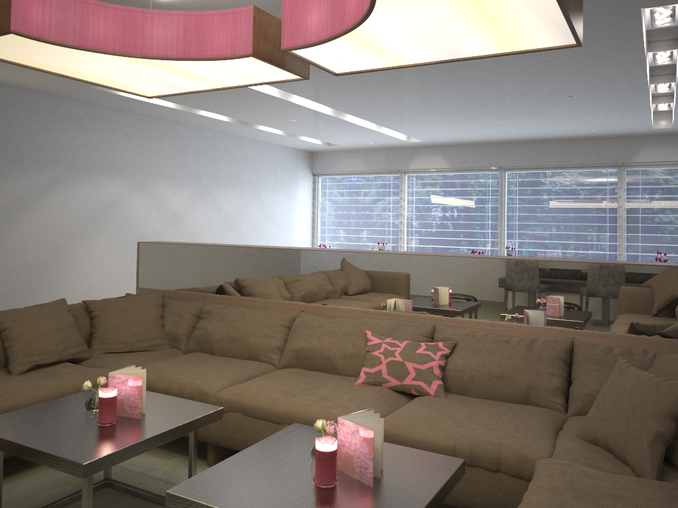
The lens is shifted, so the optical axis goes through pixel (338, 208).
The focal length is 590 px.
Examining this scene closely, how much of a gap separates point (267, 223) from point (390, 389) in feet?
24.1

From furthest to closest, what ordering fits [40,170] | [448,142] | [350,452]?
1. [448,142]
2. [40,170]
3. [350,452]

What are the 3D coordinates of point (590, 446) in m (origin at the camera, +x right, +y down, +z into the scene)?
(0.88, 0.84, 2.05)

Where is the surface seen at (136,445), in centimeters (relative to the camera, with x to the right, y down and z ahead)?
(-69, 80, 198)

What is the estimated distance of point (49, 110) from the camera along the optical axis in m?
6.36

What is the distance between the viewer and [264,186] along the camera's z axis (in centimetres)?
978

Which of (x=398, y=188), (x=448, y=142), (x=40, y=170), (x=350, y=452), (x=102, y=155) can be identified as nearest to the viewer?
(x=350, y=452)

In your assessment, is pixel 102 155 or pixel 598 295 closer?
pixel 598 295

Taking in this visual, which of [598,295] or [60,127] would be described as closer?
[598,295]

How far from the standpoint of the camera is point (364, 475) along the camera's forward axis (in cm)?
170

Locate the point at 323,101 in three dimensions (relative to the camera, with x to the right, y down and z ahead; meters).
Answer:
(-0.17, -1.17, 6.44)

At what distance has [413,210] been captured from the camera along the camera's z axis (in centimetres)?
1025

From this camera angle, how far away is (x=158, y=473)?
8.84 feet

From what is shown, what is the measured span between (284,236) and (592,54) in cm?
670

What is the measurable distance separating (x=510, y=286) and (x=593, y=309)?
39 cm

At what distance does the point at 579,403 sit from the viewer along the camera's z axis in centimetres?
240

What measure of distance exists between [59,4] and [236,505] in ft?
6.84

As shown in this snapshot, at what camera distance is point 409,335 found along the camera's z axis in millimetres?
2872

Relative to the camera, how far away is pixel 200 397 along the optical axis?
108 inches

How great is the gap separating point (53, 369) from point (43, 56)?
1.55 meters

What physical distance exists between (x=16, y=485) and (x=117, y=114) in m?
5.32

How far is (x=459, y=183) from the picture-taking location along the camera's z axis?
9864mm

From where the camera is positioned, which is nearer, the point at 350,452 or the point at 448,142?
the point at 350,452
